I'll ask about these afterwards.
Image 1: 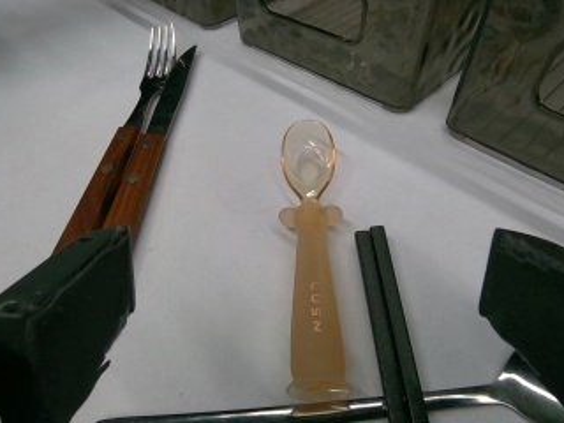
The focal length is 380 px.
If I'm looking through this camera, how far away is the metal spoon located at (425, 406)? approximately 121 millimetres
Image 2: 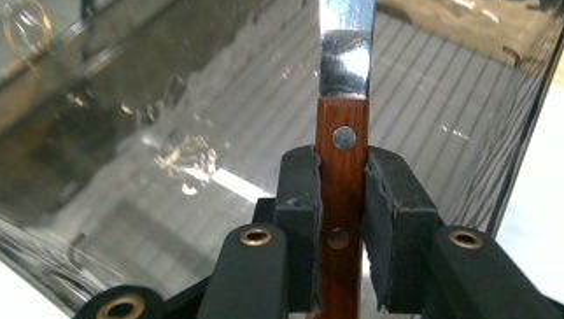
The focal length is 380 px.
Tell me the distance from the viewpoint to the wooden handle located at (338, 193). approximately 89 millimetres
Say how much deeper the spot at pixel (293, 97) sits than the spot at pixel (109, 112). approximately 34 millimetres
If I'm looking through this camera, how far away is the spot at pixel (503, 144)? approximately 154 millimetres
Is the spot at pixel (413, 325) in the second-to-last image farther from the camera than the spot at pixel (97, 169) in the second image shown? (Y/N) N
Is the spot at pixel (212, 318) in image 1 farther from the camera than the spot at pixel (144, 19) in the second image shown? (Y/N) N
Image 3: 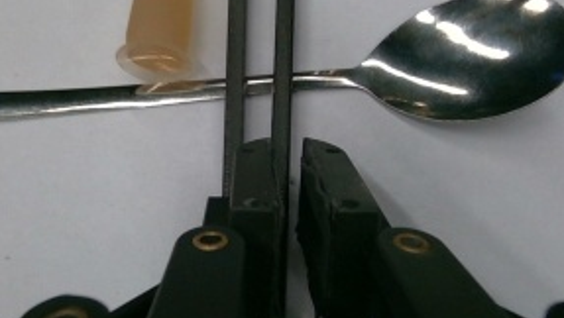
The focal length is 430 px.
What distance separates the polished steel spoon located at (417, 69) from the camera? approximately 120 millimetres
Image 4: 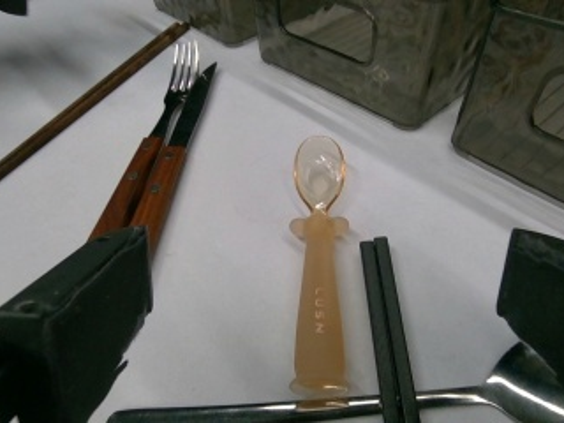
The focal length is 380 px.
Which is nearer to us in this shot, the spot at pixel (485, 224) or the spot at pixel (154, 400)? the spot at pixel (154, 400)
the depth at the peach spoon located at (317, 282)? approximately 152 millimetres
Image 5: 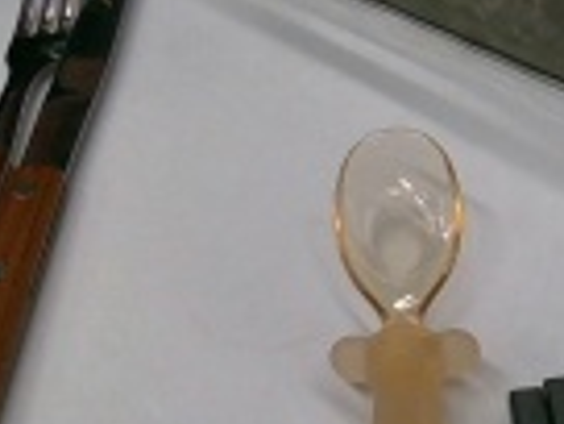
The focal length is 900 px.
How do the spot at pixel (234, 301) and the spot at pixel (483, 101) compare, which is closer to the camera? the spot at pixel (234, 301)
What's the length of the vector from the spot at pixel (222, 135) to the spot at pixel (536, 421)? approximately 116 millimetres
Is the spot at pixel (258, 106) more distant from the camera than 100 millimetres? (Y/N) Y
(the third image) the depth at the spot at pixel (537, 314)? approximately 107 millimetres
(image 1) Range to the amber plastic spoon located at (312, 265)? approximately 146 millimetres
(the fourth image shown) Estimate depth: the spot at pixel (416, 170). approximately 209 millimetres
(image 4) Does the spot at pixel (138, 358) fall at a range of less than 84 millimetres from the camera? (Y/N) N
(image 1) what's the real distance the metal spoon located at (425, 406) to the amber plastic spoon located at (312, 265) approximately 58 millimetres
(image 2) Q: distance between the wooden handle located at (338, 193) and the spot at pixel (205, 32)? approximately 171 millimetres
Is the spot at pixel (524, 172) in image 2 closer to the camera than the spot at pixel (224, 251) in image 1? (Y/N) N
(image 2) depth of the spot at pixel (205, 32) approximately 226 millimetres
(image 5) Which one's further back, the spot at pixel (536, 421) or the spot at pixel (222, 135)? the spot at pixel (222, 135)
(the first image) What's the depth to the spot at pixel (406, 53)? approximately 198 millimetres
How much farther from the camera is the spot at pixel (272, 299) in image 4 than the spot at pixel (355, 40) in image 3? 34 millimetres
